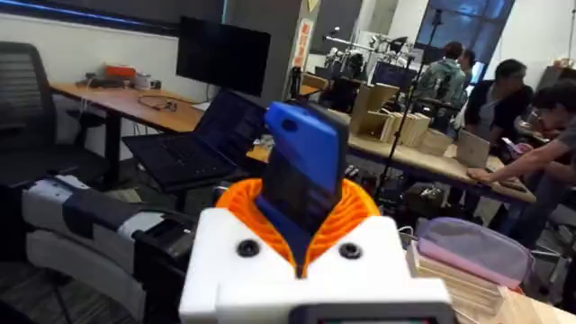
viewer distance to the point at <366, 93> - 2.19 metres
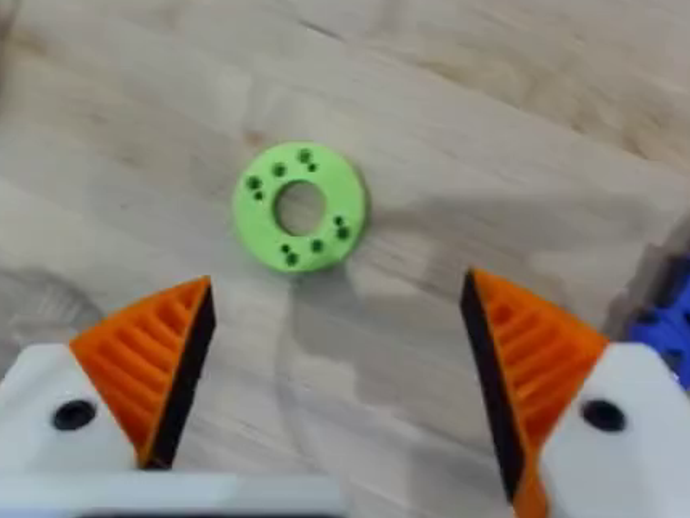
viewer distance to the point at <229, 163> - 0.41 metres
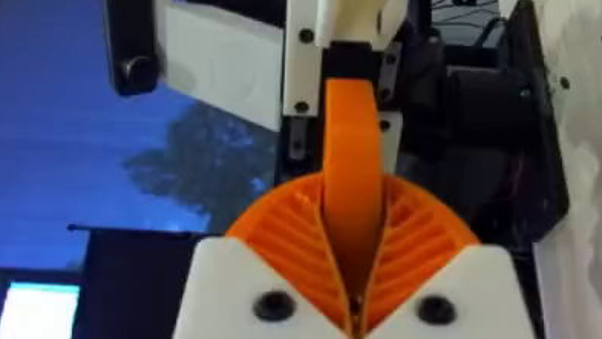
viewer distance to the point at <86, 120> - 2.54 metres
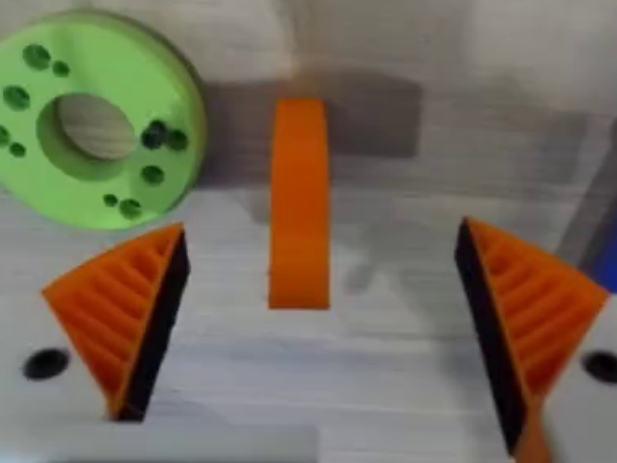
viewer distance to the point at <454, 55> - 0.23 metres
